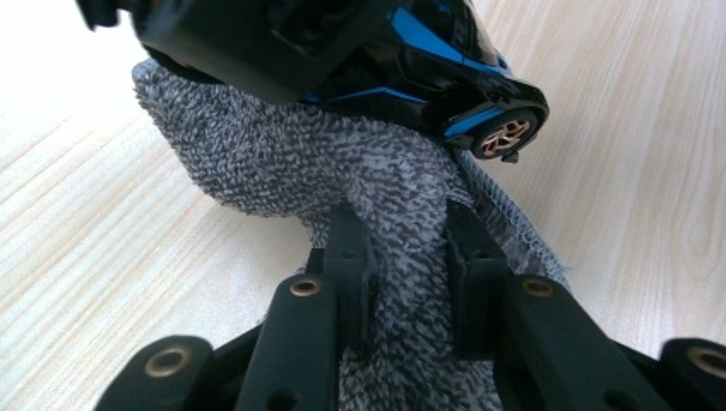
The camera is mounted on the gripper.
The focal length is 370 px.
does pixel 404,65 sit closer to the lens than the gold-spoked wheel located at 504,134 does
Answer: Yes.
What's the distance to pixel 449,363 from the camera position (cm)?
Answer: 7.0 cm.
Ranking pixel 267,149 and pixel 548,38 by distance from the camera, which comes out farther?
Answer: Pixel 548,38.
